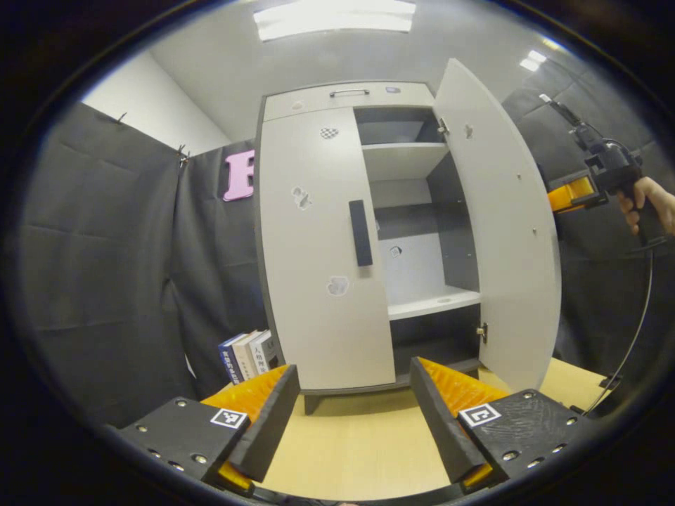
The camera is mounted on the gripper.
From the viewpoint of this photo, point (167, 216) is 37.8 inches away.
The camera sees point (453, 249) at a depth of 24.0 inches.
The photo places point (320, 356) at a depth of 18.7 inches.
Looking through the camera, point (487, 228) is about 16.3 inches away.
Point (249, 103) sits 70.3 inches from the camera.
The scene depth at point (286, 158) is 19.8 inches.
